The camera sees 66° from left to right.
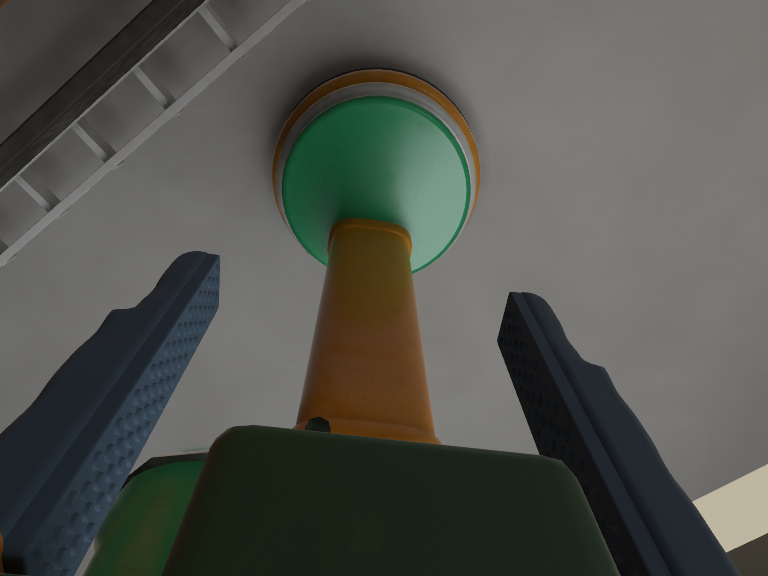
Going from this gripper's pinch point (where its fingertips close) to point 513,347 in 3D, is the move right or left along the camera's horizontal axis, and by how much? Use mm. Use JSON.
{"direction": "right", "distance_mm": 40}

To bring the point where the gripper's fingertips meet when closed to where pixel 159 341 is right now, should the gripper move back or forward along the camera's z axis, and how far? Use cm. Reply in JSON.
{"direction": "back", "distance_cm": 5.1}

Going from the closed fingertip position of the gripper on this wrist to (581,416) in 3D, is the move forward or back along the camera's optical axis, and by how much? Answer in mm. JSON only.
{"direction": "back", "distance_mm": 53}

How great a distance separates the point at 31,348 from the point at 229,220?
61.3 cm

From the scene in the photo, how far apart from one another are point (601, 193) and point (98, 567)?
4.194ft

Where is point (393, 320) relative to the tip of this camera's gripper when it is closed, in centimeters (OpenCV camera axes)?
(1.8, 3.9, 59.5)

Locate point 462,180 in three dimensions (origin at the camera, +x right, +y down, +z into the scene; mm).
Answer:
(144, -197, 1079)

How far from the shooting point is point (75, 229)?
4.326ft

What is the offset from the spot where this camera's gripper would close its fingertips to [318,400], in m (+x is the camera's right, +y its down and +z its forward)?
(-0.060, 0.110, 0.424)

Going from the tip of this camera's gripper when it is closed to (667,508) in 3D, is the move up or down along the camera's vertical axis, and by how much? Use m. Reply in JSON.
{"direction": "down", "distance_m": 0.032}

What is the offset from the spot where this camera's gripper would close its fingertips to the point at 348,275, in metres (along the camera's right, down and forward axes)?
(-0.047, -0.022, 0.707)

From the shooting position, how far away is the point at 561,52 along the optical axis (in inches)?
46.31

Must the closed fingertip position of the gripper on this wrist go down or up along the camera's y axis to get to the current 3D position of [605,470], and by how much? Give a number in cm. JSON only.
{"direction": "down", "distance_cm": 2.8}

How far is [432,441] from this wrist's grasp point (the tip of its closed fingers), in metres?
0.412

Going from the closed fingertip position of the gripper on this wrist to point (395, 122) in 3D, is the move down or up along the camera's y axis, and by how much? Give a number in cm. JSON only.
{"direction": "up", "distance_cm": 29.4}

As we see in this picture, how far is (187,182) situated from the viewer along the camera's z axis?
127.7 centimetres

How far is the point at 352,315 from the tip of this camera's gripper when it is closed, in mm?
593

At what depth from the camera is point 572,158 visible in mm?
1265

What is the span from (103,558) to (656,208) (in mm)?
1344

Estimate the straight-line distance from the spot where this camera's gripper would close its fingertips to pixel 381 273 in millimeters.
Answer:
730
